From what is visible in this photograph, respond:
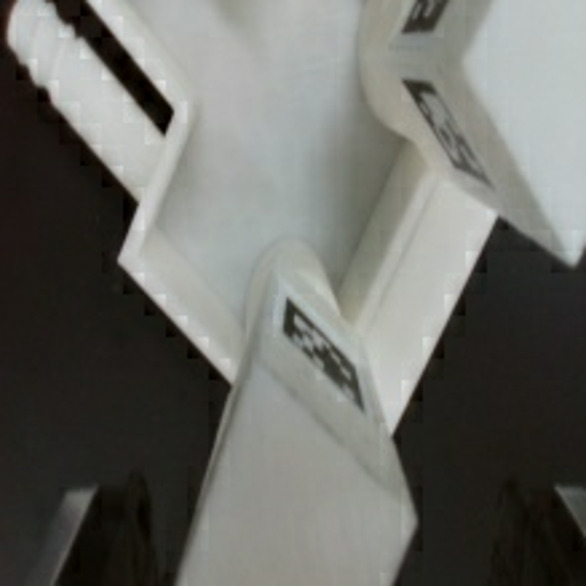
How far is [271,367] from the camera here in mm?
69

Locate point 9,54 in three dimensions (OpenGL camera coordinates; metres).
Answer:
(-0.093, 0.044, -0.140)

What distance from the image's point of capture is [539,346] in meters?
0.18

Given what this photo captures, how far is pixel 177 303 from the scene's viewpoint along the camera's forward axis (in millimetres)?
133

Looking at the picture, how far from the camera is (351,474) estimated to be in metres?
0.07

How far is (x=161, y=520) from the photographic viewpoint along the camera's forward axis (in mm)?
174

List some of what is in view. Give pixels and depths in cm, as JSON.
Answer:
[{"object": "post", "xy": [311, 477], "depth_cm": 7.0}]

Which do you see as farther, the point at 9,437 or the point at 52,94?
the point at 9,437

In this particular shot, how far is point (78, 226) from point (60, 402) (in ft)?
0.13

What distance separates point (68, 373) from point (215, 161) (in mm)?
72

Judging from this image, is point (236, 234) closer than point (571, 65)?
No

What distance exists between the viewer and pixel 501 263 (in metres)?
0.17

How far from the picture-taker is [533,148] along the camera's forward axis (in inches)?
2.77

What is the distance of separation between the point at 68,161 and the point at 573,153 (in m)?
0.15

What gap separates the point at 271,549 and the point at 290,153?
0.323 ft

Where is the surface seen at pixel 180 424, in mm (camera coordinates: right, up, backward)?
(-44, -29, -168)

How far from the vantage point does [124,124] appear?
0.433 ft
